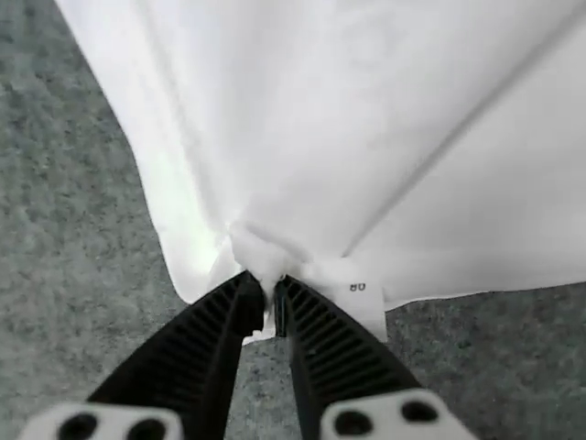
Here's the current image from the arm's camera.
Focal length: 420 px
The small label seen at (357, 287) is how far from the camera? Use a full sentence.
Looking through the camera, the small label seen at (357, 287) is about 0.133 m away.
How far are the point at (340, 97) and the point at (359, 105) from each other? Use a full sentence.
The point at (340, 97) and the point at (359, 105) sit about 0.006 m from each other.
Say the depth of the point at (452, 82). Use a full sentence.
The point at (452, 82) sits 0.120 m from the camera.
what depth is the point at (482, 23) at
Use a full sentence.
The point at (482, 23) lies at roughly 0.114 m from the camera.
depth from camera for the point at (359, 105)
Use a full sentence.
The point at (359, 105) appears at a camera distance of 0.122 m.
Measure the small label seen at (357, 287) to the point at (113, 232), straight line. Use a full sentence.
As the crow flies, the small label seen at (357, 287) to the point at (113, 232) is 0.081 m.
Distance, the point at (264, 142) to the point at (580, 166)? Use a full sentence.
The distance from the point at (264, 142) to the point at (580, 166) is 0.093 m.
